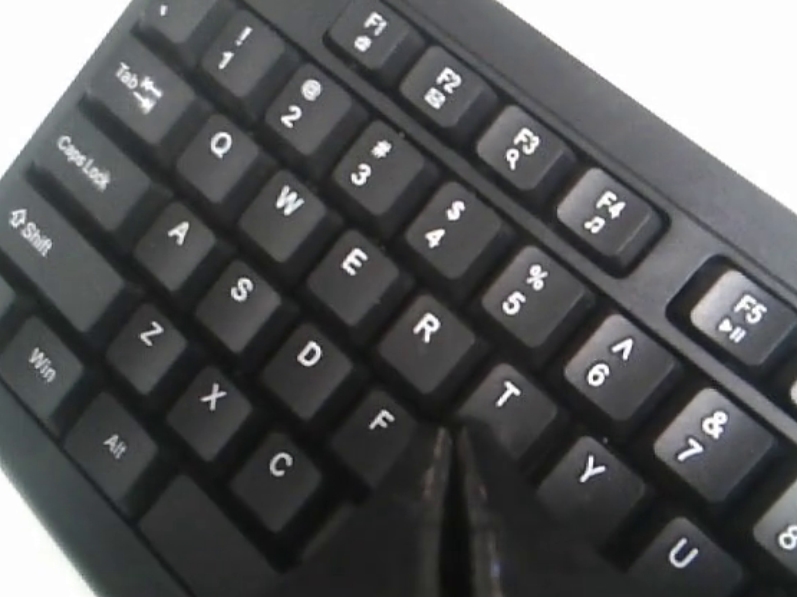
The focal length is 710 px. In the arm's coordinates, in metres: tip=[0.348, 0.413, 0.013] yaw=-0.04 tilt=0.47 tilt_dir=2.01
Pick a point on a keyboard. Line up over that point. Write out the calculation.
Keyboard: pixel (299, 230)
Where the gripper would land: (460, 507)
Offset right in the picture ≈ -0.033 m
Offset up in the picture ≈ 0.051 m
Picture right, in the arm's axes = (cos(yaw), sin(yaw)) = (cos(-0.04), sin(-0.04)) = (0.999, -0.040)
Picture up, in the arm's axes = (-sin(yaw), cos(yaw)) = (0.040, 0.999)
Move = offset right × picture right + offset up × picture up = -0.033 × (0.999, -0.040) + 0.051 × (0.040, 0.999) = (-0.031, 0.052) m
Goal = tip + move = (0.348, 0.413) + (-0.031, 0.052) = (0.317, 0.465) m
Length of the move = √((-0.031)² + 0.052²) = 0.061 m
Lined up to begin with (within 0.02 m)? 0.061 ≥ 0.02, so no
